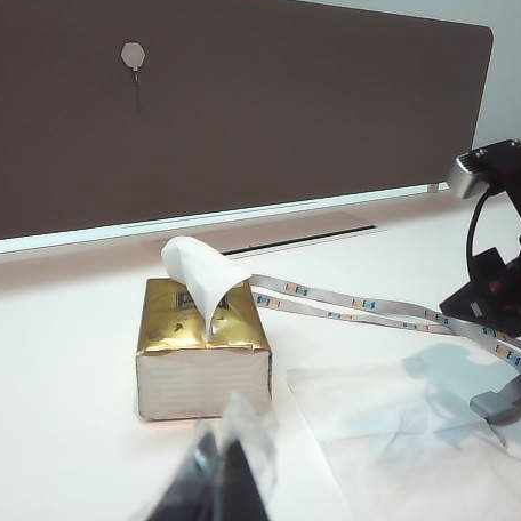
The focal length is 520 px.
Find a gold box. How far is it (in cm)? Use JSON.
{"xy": [189, 373], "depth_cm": 37.4}
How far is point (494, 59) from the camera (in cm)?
115.8
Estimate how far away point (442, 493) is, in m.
0.34
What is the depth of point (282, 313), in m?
0.56
